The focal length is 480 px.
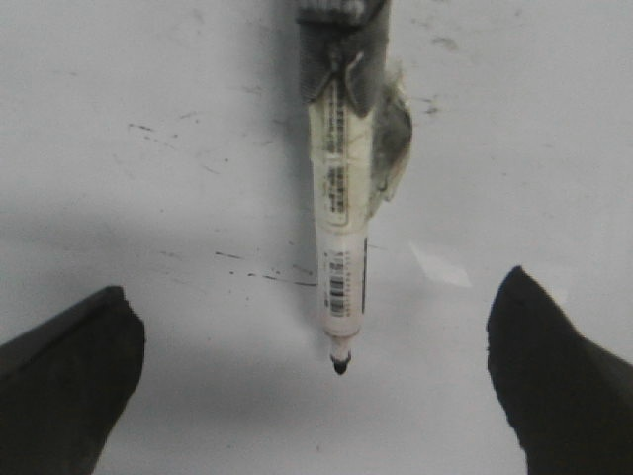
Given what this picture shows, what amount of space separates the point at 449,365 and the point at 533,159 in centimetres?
8.8

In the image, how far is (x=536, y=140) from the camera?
0.460 ft

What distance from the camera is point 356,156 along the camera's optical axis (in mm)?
120

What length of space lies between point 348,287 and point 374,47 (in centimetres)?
6.7

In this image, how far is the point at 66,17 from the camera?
0.14 metres

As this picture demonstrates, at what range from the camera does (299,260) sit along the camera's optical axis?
17.0cm

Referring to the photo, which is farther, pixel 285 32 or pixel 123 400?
pixel 285 32

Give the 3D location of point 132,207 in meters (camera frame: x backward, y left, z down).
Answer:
(-0.165, 0.063, -0.003)

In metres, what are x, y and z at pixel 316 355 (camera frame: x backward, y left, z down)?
(-0.193, 0.001, 0.056)

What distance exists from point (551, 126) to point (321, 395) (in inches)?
5.37

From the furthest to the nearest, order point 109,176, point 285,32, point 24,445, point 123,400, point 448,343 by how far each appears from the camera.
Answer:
point 448,343 → point 109,176 → point 285,32 → point 123,400 → point 24,445

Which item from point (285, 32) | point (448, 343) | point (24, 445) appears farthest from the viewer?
point (448, 343)

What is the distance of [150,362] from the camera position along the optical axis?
20.4 cm

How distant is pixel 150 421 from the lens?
0.22m

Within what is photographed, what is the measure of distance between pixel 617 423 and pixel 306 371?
0.473 ft

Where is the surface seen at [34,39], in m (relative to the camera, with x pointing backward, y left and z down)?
(-0.139, 0.080, -0.050)

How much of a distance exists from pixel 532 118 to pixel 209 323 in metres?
0.14

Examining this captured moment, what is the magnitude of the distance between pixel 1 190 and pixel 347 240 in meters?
0.12

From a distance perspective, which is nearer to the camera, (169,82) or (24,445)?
(24,445)

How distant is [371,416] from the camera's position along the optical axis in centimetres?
20.7

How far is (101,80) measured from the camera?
143 millimetres

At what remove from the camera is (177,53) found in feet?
0.45
